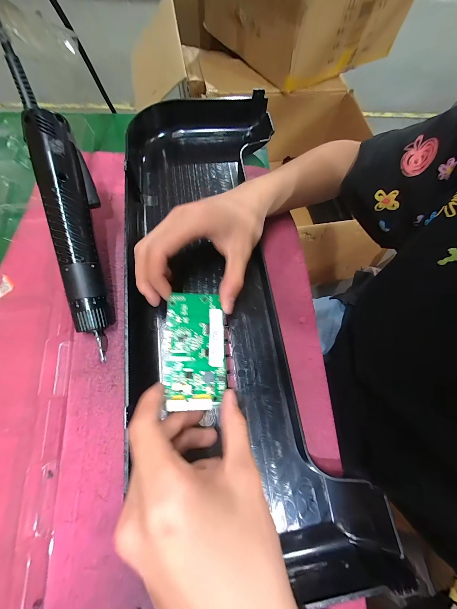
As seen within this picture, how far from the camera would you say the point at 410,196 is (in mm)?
266

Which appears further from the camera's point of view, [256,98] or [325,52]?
[325,52]

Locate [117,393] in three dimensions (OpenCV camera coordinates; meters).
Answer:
(-0.103, 0.083, 0.219)

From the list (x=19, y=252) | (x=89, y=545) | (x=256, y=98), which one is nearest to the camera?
(x=89, y=545)

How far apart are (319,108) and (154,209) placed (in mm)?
931

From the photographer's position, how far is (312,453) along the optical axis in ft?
0.694

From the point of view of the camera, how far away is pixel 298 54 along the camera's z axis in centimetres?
69.1

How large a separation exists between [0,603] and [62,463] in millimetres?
85

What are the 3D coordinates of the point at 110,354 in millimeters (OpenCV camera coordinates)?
(-117, 50, 234)

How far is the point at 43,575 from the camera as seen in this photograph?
174 mm

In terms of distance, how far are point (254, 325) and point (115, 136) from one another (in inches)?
14.13

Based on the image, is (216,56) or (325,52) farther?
(216,56)

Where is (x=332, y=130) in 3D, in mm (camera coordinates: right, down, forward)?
(424, -711, 966)

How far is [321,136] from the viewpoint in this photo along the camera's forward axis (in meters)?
0.980

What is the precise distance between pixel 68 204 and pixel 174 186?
13.5 cm

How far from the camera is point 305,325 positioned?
0.825 ft

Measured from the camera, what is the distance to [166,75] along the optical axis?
3.104ft

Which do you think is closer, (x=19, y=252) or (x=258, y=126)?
(x=19, y=252)

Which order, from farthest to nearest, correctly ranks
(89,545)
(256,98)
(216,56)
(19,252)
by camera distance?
(216,56) > (256,98) > (19,252) > (89,545)

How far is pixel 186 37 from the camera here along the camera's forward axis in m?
0.990

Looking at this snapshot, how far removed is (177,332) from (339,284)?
928 mm

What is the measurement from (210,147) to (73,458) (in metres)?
0.399

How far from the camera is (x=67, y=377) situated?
22.2 centimetres
